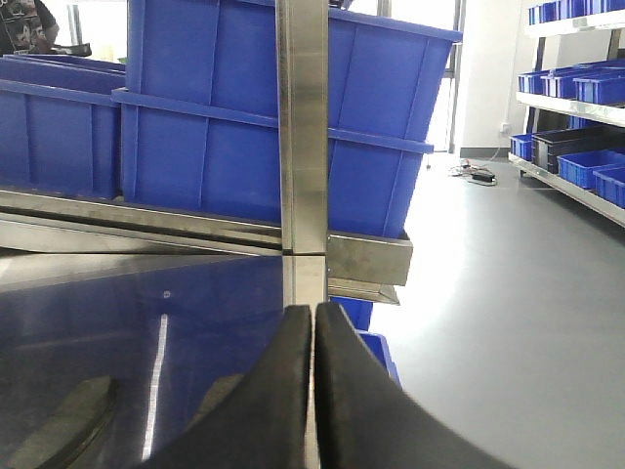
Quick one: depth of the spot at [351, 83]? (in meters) Depth: 0.685m.
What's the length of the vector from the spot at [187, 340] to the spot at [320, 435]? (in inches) About 15.5in.
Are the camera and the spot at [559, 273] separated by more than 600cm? no
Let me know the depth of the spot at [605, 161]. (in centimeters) Depth: 348.0cm.
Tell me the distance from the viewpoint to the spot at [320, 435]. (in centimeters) 8.7cm from the camera.
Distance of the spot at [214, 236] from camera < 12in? no
